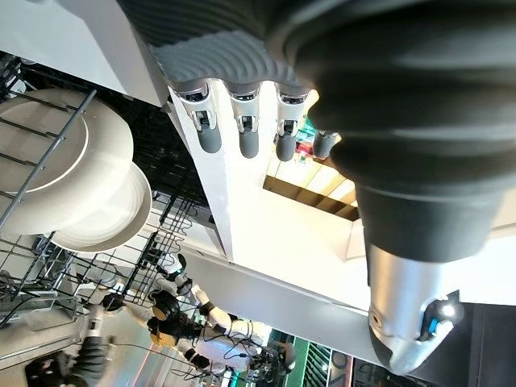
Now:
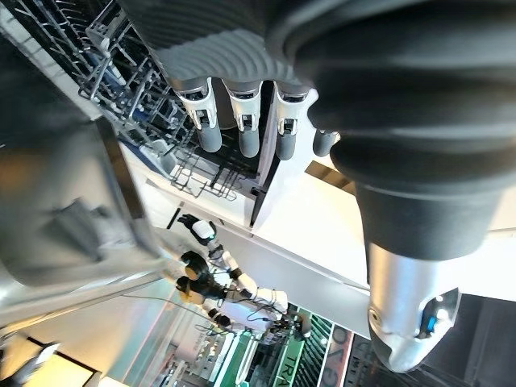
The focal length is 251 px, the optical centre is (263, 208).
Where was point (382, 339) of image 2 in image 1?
on the gripper
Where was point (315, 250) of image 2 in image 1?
[297, 272]
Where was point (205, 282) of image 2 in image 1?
[177, 321]
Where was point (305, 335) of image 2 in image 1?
[290, 367]
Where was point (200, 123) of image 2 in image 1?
on the gripper
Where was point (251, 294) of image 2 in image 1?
[225, 329]
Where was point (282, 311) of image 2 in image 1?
[261, 344]
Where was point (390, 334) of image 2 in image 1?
on the gripper
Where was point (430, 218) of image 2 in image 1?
on the gripper
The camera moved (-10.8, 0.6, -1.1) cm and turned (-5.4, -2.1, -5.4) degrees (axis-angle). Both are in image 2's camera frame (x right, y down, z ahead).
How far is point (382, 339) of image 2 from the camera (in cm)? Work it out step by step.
Match in image 1: it moves with the camera, so can't triangulate
Estimated depth ≈ 12.2 cm
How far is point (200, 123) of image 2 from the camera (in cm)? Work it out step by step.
Match in image 1: it moves with the camera, so can't triangulate
Estimated depth ≈ 15.4 cm
